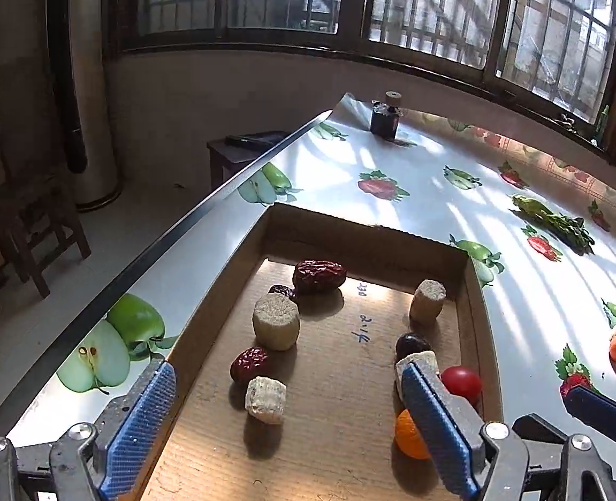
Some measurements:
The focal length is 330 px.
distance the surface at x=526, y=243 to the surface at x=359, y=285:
29 centimeters
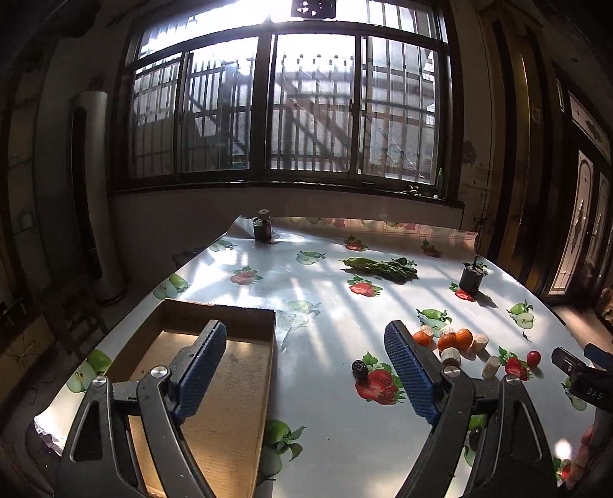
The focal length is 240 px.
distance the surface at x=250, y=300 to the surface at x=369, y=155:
128 centimeters
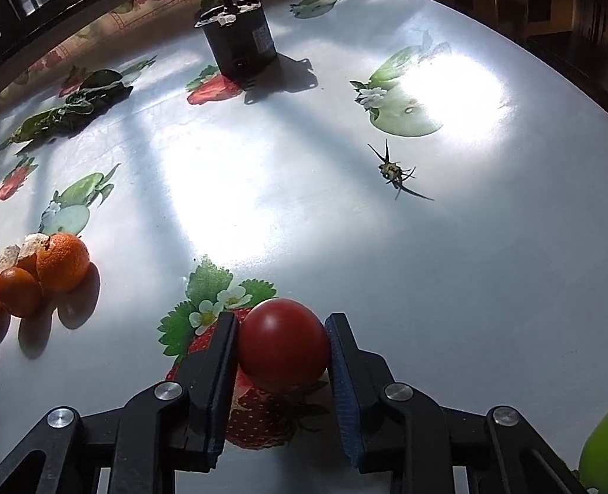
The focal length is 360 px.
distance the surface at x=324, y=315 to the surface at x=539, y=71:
16 centimeters
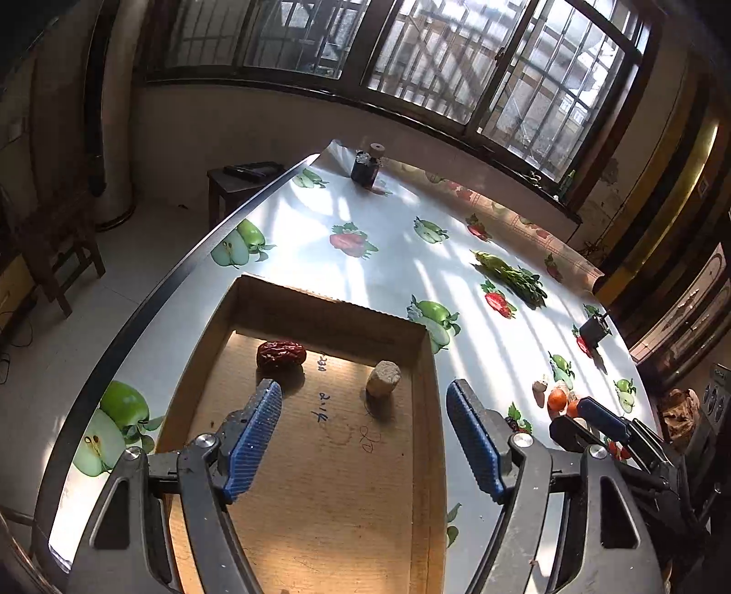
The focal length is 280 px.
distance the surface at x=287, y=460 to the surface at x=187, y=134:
165 centimeters
